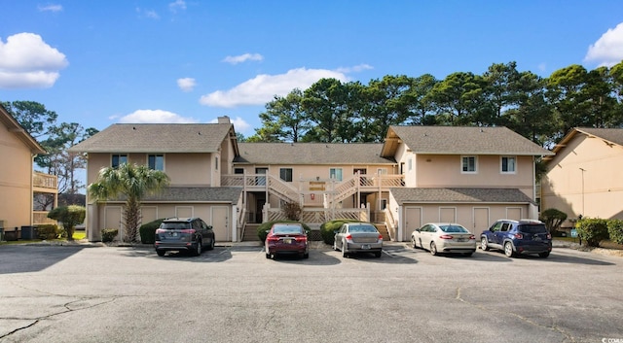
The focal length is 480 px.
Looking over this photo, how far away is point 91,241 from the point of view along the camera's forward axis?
28422 mm

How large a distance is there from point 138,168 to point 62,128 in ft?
186

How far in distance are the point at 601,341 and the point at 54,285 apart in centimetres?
1284

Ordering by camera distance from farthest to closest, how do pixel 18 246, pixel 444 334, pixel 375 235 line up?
pixel 18 246
pixel 375 235
pixel 444 334

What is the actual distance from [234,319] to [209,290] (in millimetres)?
3338

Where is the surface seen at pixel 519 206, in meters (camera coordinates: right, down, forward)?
(13.02, 2.20, 30.27)

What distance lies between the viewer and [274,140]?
57.9m

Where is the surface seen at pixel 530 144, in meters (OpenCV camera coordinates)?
(14.75, -1.84, 32.59)

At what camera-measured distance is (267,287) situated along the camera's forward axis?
1307cm

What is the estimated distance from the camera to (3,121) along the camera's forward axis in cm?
3109

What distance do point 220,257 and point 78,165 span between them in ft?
180

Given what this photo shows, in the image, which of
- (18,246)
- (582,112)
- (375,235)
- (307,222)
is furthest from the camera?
(582,112)

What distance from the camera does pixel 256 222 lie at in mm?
37781

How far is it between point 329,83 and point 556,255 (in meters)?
39.9

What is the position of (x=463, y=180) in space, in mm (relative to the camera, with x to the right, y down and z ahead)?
(9993, 575, 31688)

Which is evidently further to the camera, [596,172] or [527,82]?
[527,82]

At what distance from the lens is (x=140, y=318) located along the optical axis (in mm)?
9453

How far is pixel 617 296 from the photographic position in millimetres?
12172

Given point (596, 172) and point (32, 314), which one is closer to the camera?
point (32, 314)

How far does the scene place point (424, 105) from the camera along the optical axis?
5619cm

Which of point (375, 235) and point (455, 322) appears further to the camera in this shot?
point (375, 235)

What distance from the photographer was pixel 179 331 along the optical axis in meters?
8.48

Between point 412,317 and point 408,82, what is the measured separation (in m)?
53.3
